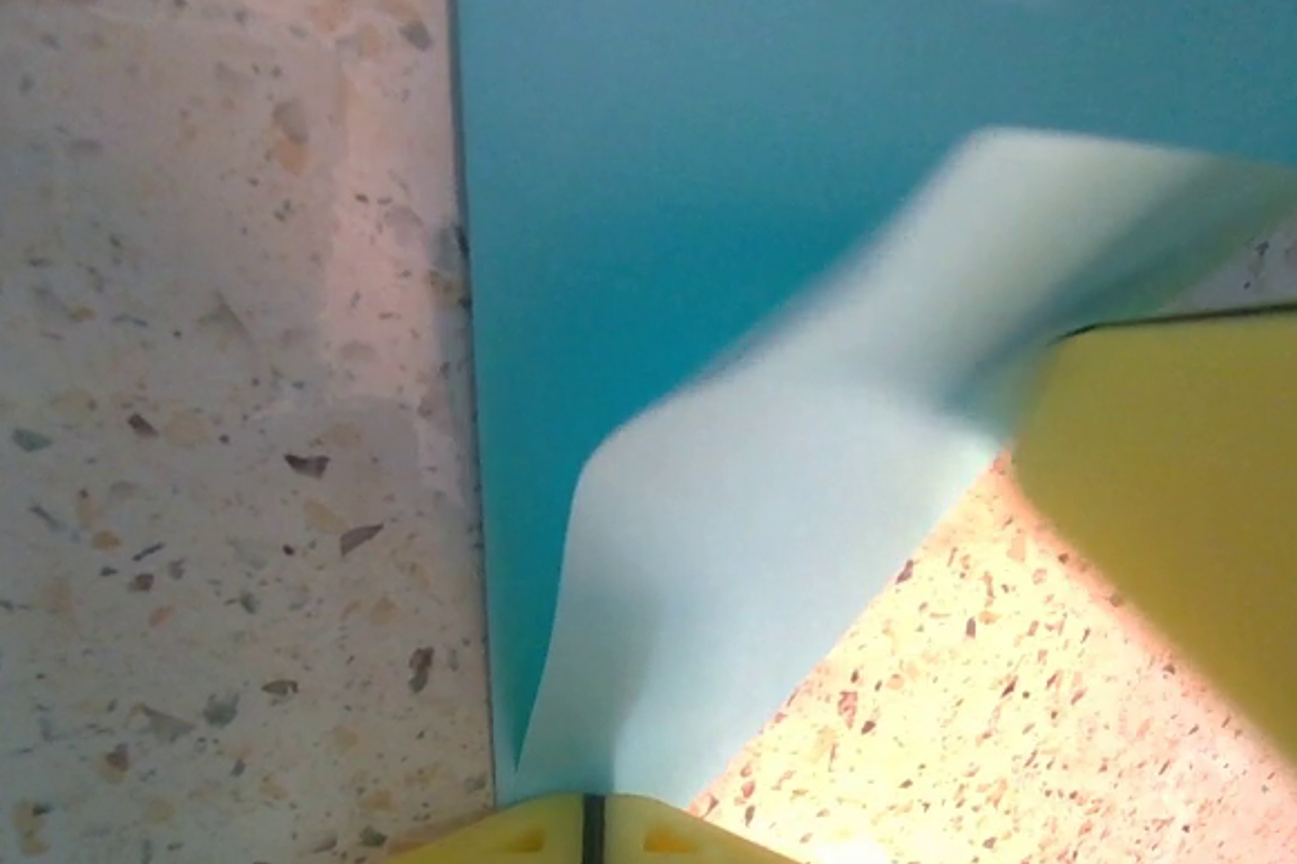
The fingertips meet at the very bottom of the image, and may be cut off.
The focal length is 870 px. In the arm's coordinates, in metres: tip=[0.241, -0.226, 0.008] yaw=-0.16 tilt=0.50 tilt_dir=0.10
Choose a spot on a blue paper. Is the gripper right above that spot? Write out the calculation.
Blue paper: pixel (684, 152)
Going straight down, the gripper lands at: (587, 831)
Offset right in the image: about 0.010 m
Offset up in the image: about 0.068 m
Image right, in the arm's axes = (cos(yaw), sin(yaw)) = (cos(-0.16), sin(-0.16)) = (0.987, -0.159)
Image up, in the arm's axes = (-sin(yaw), cos(yaw)) = (0.159, 0.987)
Move = offset right * image right + offset up * image up = 0.010 * (0.987, -0.159) + 0.068 * (0.159, 0.987) = (0.021, 0.066) m
New position = tip + move = (0.241, -0.226) + (0.021, 0.066) = (0.262, -0.160) m
Distance to move = sqrt(0.021^2 + 0.066^2) = 0.069 m
Lined up (within 0.02 m)? 0.069 >= 0.02, so no
